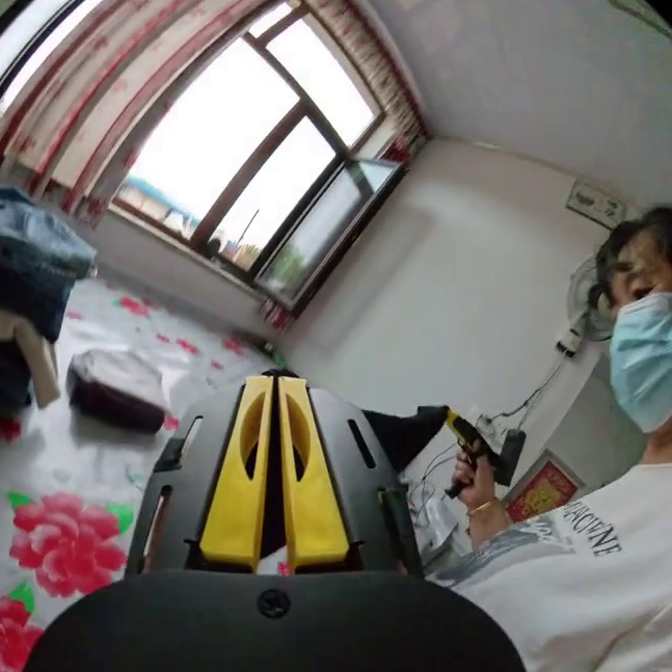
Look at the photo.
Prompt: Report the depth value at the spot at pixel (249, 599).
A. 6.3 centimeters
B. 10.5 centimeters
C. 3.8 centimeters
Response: C. 3.8 centimeters

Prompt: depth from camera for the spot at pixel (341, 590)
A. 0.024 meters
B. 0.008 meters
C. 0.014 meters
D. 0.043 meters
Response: D. 0.043 meters

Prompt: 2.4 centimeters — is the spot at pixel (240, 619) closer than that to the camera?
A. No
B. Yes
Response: A. No

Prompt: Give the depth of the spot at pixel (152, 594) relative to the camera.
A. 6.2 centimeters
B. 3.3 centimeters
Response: B. 3.3 centimeters

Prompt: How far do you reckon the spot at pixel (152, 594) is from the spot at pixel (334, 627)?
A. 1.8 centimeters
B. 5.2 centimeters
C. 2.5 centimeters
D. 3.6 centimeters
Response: D. 3.6 centimeters

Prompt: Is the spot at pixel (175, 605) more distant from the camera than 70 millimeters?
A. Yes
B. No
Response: B. No

